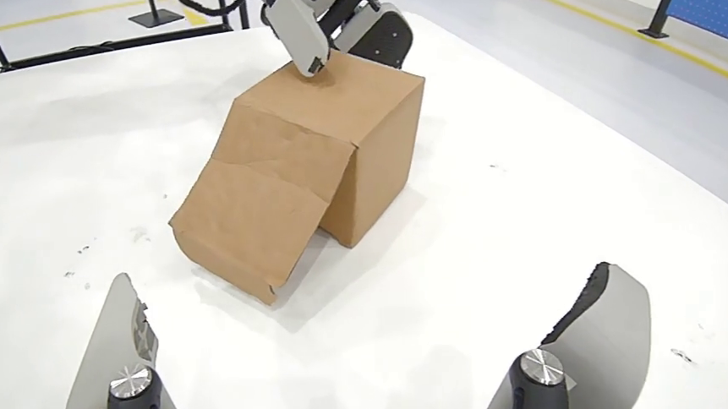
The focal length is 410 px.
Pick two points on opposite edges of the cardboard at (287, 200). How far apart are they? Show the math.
True size ≈ 15.5 cm
Opposite edges: (241, 289), (363, 59)
Size in the image = √((363 - 241)² + (289 - 59)²) = 260 px
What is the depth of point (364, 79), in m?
0.23
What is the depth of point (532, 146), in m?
0.34
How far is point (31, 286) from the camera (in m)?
0.24
